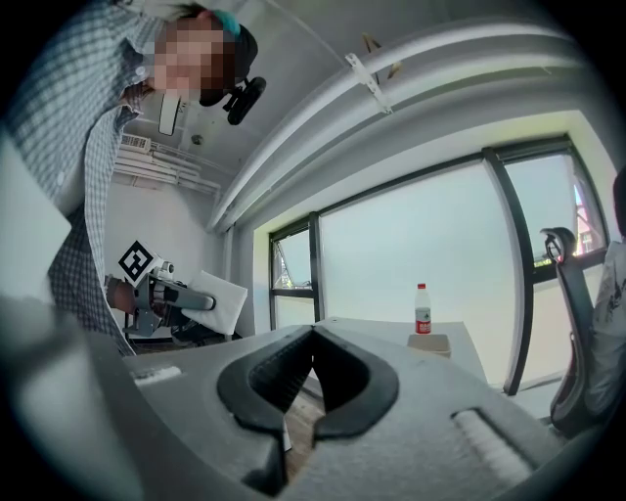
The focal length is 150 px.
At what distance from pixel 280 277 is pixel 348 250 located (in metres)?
1.091

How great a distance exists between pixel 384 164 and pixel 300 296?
1460 mm

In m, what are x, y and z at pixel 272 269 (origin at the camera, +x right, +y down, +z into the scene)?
(-0.607, 0.285, 2.055)

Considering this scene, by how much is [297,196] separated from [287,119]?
2.308 ft

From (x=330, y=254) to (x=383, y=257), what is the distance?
0.538 metres

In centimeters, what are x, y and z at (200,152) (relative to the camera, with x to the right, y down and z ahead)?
(-196.1, -166.7, 187.4)

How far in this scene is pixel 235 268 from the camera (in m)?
2.263

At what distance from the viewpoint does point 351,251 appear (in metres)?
1.332

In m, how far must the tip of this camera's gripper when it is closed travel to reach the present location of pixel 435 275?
1.147

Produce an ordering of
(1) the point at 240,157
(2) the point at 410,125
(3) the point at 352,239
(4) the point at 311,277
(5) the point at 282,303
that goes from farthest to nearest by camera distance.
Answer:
(1) the point at 240,157 → (5) the point at 282,303 → (4) the point at 311,277 → (3) the point at 352,239 → (2) the point at 410,125

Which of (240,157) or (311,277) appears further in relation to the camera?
(240,157)

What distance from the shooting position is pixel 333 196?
1.295 m

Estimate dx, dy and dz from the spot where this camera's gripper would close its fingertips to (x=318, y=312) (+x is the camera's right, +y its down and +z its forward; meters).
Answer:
(0.041, 0.561, 1.269)

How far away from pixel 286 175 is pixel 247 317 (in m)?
1.879

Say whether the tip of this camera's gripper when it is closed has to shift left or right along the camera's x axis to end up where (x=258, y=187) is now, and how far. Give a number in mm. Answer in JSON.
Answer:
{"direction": "left", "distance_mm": 550}

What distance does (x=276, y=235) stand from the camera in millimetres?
2067

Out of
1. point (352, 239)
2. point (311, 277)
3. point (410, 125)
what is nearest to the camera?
point (410, 125)

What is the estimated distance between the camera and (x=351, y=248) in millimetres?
1337

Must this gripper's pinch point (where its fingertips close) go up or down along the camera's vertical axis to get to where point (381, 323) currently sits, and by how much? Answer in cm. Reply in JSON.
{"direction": "down", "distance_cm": 36.1}

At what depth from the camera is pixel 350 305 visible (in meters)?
1.273

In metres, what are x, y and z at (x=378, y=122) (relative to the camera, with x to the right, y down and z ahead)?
(0.432, -0.869, 0.783)

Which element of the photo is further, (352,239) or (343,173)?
(352,239)

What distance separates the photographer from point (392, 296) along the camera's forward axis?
1048mm

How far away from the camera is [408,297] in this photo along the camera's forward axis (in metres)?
0.969

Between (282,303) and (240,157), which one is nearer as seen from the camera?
(282,303)

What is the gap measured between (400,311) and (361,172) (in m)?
1.082

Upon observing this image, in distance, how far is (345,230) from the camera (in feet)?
4.605
